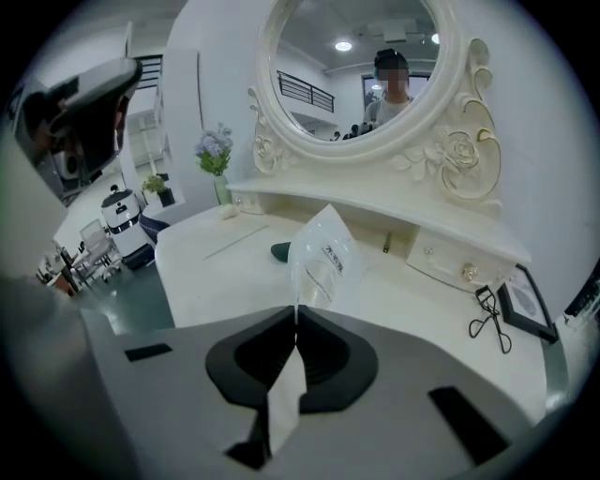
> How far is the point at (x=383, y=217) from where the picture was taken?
The camera is 28.8 cm from the point at (x=383, y=217).
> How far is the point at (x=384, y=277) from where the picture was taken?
The camera is 19.0 cm from the point at (x=384, y=277).
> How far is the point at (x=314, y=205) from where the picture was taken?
The camera is 40.1 cm from the point at (x=314, y=205).
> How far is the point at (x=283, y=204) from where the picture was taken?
The camera is 46.0 cm from the point at (x=283, y=204).
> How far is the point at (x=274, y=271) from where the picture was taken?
The camera is 22.1 cm from the point at (x=274, y=271).
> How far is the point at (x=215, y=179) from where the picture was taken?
The camera is 49.8 cm from the point at (x=215, y=179).
